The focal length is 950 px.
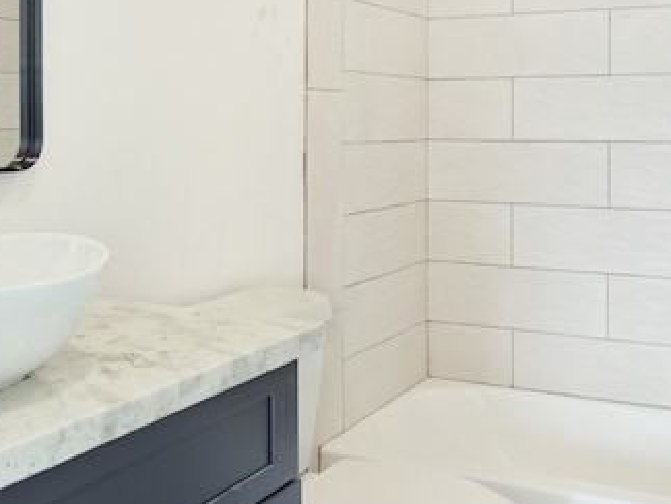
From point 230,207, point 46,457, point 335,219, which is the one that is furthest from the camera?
point 335,219

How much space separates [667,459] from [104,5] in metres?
2.15

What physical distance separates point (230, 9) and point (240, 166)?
38cm

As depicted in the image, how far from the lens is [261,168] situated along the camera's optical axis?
95.1 inches

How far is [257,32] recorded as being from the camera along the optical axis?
2.37 meters

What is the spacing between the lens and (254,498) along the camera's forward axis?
1390 millimetres

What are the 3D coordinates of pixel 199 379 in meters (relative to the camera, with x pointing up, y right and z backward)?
(-0.16, -0.18, -1.24)

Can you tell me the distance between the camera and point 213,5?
86.7 inches

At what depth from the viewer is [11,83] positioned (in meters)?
1.68

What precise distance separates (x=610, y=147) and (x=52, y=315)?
2252mm

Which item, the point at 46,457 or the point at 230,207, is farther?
the point at 230,207

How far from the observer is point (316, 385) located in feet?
7.25

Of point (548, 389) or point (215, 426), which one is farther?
point (548, 389)

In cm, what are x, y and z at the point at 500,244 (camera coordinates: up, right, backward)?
(3, 56, -319)

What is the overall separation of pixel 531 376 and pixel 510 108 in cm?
90

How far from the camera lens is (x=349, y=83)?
2780mm

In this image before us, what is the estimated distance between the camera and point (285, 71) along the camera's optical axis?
2.49 metres

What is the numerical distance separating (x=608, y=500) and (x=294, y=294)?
95cm

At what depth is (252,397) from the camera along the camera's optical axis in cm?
137

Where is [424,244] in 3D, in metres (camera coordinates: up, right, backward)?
(0.03, 0.31, -3.30)

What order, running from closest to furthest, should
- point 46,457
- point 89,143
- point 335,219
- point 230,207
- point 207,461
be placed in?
point 46,457, point 207,461, point 89,143, point 230,207, point 335,219

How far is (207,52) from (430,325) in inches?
59.2
